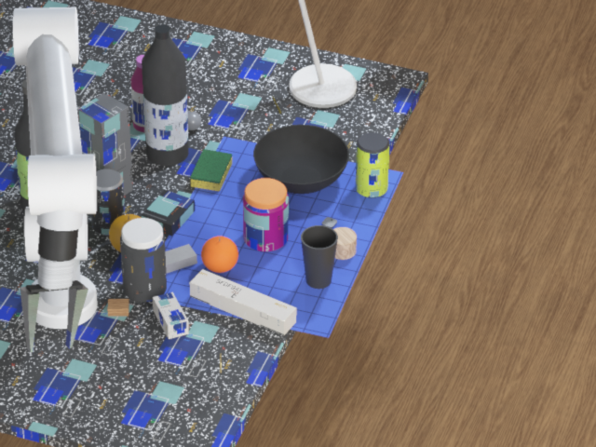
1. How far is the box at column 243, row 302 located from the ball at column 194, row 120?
Around 0.58 m.
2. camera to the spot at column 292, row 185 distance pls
Around 4.67 m.
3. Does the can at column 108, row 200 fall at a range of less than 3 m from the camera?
No.
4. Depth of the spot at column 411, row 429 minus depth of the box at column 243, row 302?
Around 0.81 m.
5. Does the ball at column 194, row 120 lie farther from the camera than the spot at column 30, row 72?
Yes.
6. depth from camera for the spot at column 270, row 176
Around 4.68 m.
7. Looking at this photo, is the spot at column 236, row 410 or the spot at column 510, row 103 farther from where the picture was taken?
The spot at column 510, row 103.
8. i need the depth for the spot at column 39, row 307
Around 4.42 m.
